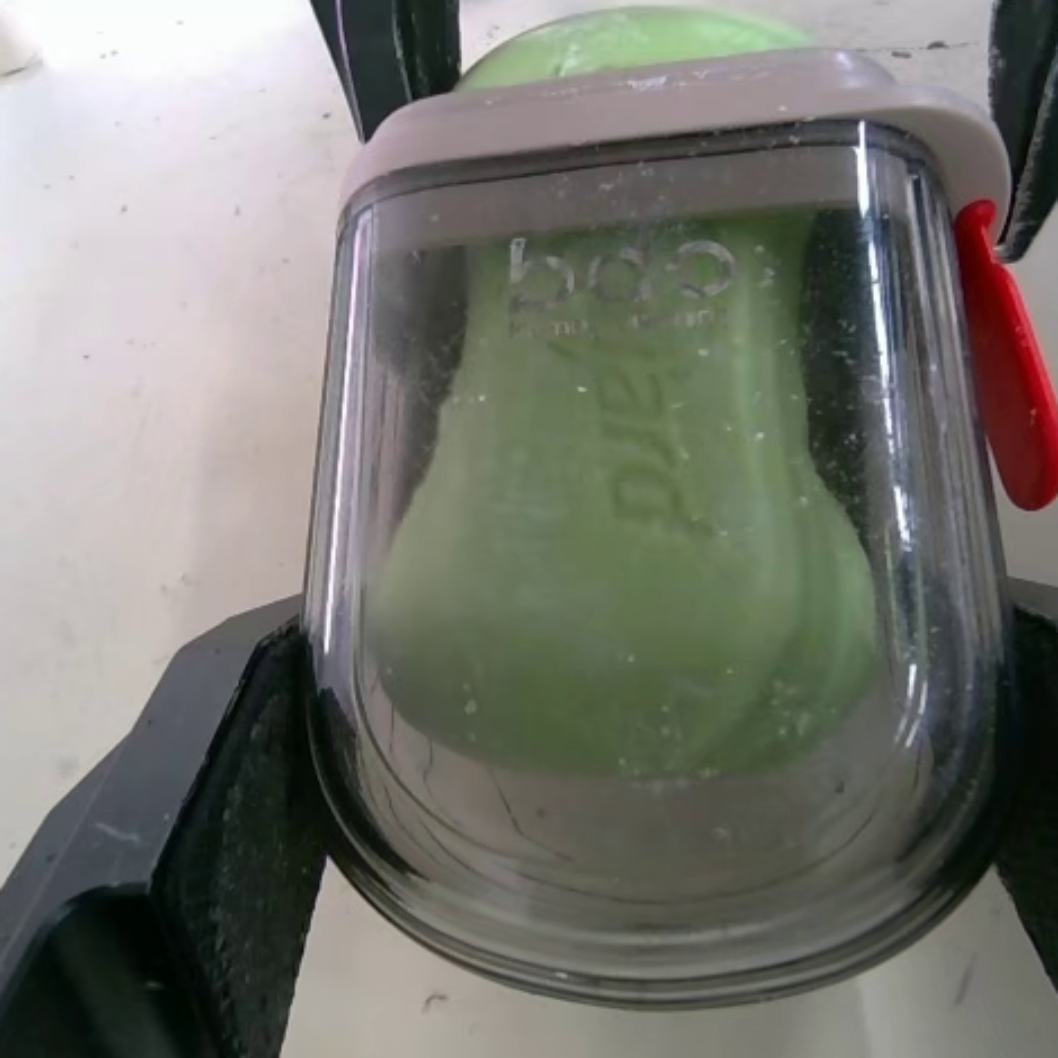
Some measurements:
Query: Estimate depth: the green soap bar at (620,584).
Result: 7.2 centimeters
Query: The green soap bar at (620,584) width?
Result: 3.6 centimeters
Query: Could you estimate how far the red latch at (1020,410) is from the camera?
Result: 7.9 centimeters
